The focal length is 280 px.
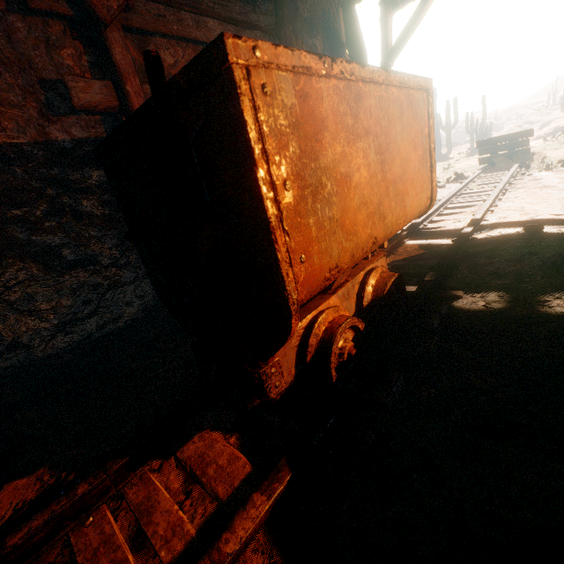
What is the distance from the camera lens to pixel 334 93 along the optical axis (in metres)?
0.93

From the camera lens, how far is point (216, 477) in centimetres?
123

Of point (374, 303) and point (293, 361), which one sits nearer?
point (293, 361)

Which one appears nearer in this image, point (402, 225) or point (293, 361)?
point (293, 361)

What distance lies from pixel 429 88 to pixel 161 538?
7.96 feet

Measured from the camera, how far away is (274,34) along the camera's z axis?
4004 millimetres

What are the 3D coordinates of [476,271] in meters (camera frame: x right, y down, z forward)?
(1.64, -0.09, 2.39)

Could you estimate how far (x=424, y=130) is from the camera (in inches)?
62.2

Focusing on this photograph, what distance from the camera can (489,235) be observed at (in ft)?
9.92

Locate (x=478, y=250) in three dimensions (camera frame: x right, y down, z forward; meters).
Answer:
(1.90, -0.30, 2.72)

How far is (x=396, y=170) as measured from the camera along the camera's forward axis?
1.34m

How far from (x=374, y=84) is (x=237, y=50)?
2.38ft

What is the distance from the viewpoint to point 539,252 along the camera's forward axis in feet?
7.73

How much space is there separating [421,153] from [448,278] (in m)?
1.28

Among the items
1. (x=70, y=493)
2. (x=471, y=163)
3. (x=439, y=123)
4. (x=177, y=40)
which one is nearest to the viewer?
(x=70, y=493)

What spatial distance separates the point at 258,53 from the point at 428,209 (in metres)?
1.50

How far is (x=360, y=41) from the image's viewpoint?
18.6 ft

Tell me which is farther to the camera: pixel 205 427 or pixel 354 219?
pixel 205 427

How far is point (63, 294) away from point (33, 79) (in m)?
2.03

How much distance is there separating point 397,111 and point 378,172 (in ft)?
1.17

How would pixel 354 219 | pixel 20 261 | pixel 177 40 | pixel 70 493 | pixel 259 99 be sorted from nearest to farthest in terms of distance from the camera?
pixel 259 99
pixel 354 219
pixel 70 493
pixel 20 261
pixel 177 40

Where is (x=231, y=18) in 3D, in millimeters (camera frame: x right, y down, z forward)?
(-619, -3226, 3447)

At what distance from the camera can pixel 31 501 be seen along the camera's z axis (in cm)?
130
